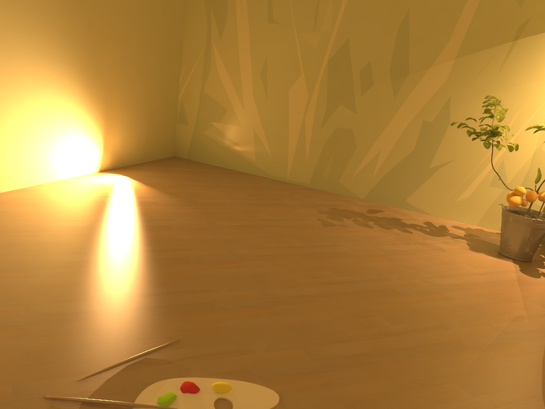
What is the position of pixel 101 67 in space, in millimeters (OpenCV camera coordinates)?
(-1068, -858, 2956)

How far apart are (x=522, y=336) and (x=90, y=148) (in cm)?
260

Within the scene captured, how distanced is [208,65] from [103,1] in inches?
38.3

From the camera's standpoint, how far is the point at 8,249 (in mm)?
1867

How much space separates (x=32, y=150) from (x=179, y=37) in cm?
154

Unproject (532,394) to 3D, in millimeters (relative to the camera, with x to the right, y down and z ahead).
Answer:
(782, 571, 1420)

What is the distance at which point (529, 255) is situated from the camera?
258 cm

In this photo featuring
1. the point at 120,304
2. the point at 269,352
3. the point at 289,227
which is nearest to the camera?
the point at 269,352

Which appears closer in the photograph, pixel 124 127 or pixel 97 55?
pixel 97 55

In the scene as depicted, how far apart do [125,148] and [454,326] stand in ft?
8.17

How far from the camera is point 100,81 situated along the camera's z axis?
2.97m

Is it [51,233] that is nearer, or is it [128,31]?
[51,233]

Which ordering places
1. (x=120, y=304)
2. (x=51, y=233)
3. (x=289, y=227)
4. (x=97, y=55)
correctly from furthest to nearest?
(x=97, y=55) → (x=289, y=227) → (x=51, y=233) → (x=120, y=304)

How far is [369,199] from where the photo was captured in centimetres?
340

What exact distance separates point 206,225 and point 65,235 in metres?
0.68

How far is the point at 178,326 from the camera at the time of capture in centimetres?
151

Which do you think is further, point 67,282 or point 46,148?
point 46,148

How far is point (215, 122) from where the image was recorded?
3.73 meters

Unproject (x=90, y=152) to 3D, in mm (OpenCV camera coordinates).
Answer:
(-1169, -334, 3037)

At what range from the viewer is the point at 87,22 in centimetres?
277

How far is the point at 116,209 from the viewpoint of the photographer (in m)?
2.50

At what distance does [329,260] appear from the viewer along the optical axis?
7.29 feet

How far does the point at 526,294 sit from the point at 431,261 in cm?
44
